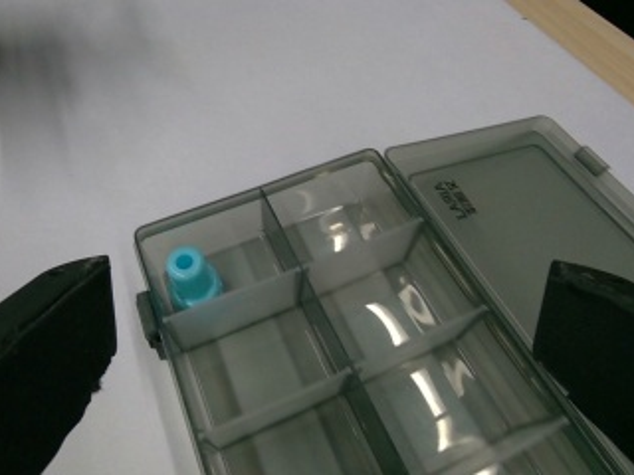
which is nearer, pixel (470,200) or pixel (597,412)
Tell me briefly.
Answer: Looks like pixel (597,412).
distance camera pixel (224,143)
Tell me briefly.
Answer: It's 0.283 m away.
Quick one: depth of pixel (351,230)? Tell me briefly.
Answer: That's 0.250 m.
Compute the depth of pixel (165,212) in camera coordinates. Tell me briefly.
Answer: Its depth is about 0.251 m.
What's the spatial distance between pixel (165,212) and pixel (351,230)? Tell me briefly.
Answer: Roughly 0.111 m.
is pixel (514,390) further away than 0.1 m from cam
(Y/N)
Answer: Y
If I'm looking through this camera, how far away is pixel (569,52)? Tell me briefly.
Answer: Maybe 0.358 m.
